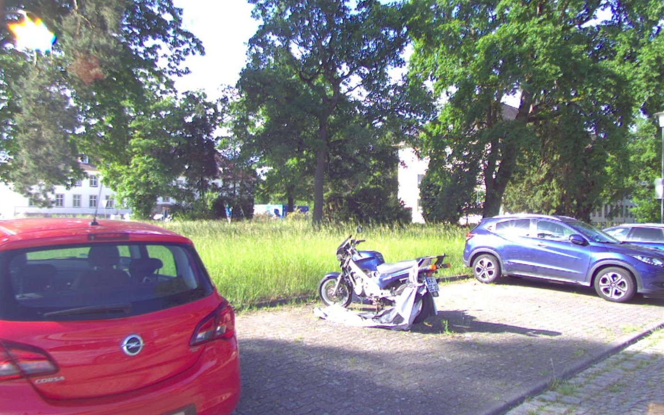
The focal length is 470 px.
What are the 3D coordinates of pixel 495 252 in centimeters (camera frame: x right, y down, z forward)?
(380, 101, 1124)

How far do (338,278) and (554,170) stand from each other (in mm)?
45112

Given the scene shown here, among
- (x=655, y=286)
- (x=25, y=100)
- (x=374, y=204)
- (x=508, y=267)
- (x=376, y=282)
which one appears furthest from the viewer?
(x=374, y=204)

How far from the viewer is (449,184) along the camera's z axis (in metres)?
32.9

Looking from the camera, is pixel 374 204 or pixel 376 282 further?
pixel 374 204

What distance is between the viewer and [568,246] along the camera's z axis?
9940 millimetres

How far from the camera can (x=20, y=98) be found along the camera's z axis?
17.3 metres

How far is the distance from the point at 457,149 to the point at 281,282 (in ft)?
87.4

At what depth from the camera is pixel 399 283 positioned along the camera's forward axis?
675 centimetres

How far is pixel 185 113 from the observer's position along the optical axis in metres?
49.8

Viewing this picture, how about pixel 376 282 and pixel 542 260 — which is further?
pixel 542 260

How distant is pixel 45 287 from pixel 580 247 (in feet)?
31.1

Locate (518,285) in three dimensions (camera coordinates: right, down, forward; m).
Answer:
(4.12, 1.66, 10.73)

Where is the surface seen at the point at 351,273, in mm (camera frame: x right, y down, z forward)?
(294, 984, 7311)

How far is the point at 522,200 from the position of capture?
160 feet

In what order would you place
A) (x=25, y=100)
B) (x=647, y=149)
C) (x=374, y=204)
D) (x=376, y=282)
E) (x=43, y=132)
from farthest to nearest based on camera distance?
(x=647, y=149), (x=374, y=204), (x=43, y=132), (x=25, y=100), (x=376, y=282)

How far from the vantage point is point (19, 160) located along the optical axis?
17.8m

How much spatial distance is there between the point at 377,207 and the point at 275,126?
11672mm

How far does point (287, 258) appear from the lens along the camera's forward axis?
8.77 m

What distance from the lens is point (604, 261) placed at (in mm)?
9533

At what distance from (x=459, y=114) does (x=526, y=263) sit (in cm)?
2618

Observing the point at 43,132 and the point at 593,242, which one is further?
the point at 43,132

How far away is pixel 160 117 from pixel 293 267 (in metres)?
43.5
